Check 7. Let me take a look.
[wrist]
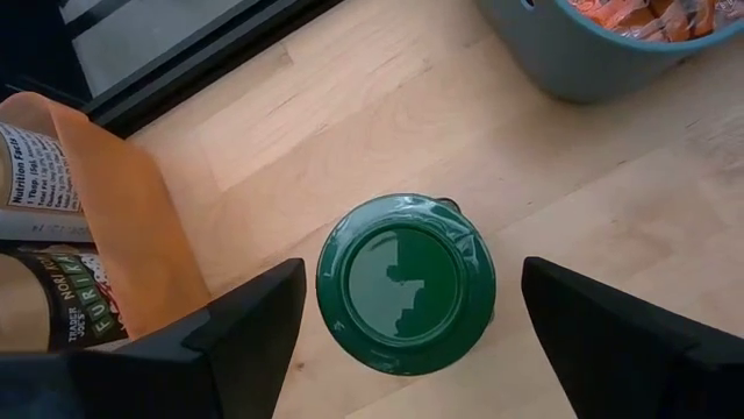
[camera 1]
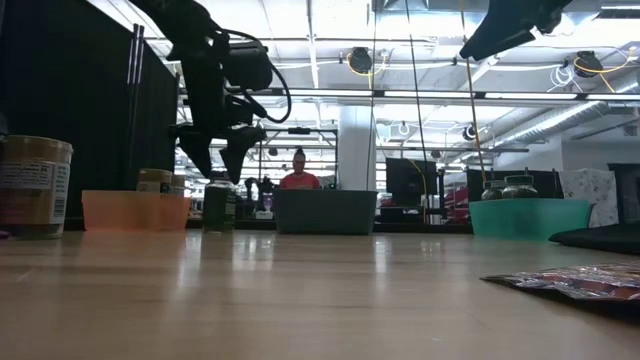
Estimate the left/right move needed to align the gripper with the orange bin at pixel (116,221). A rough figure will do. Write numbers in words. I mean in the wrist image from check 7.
Left by one hundred thirty millimetres.
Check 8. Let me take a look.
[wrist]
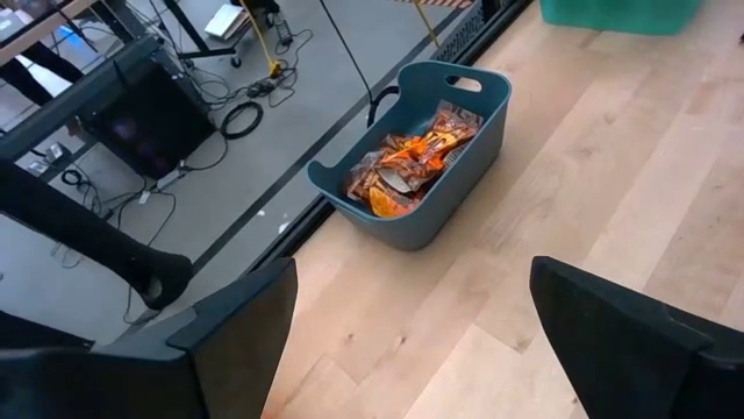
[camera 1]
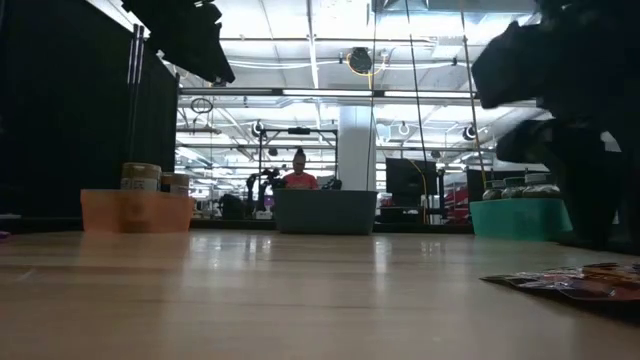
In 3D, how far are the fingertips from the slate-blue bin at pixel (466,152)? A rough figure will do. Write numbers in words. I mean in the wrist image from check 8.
Two hundred fifty-two millimetres.
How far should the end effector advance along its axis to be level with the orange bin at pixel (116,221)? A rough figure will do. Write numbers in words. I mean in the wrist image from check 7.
Sixty-four millimetres.
